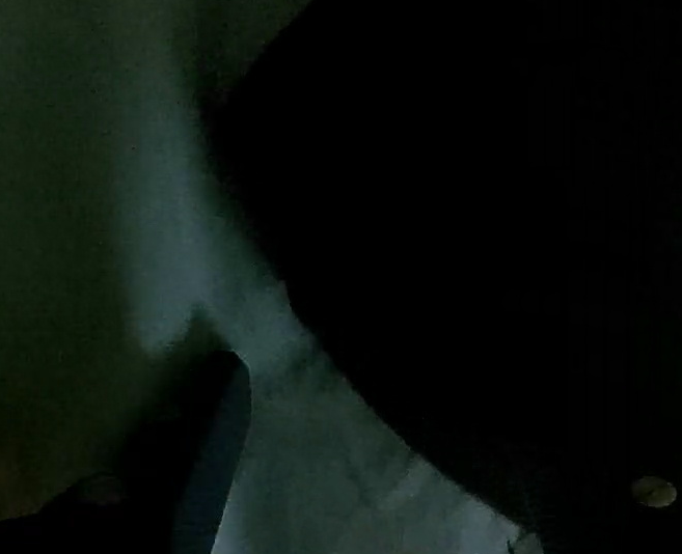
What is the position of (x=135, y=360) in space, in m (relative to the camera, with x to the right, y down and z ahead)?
(-0.040, 0.017, 0.119)

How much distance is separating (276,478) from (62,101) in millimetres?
89

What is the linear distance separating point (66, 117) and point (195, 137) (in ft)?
0.09

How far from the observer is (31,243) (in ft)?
0.37

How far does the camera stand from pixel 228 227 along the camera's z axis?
0.419ft

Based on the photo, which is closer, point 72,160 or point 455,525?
point 72,160

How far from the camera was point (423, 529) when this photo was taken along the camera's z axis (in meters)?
0.14

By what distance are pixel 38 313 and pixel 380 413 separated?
0.07 meters

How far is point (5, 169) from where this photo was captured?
10.9 centimetres

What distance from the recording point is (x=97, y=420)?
0.12m

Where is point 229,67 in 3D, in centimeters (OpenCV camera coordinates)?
(-2.3, -4.3, 12.6)

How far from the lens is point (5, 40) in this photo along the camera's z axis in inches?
4.22

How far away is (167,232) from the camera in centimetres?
12.2

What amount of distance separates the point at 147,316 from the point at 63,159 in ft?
0.11

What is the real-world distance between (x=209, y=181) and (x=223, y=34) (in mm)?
31

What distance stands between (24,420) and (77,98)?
6.3cm

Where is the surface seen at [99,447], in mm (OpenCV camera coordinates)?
(-47, 34, 116)

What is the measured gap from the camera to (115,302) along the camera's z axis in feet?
0.39

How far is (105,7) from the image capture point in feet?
0.38
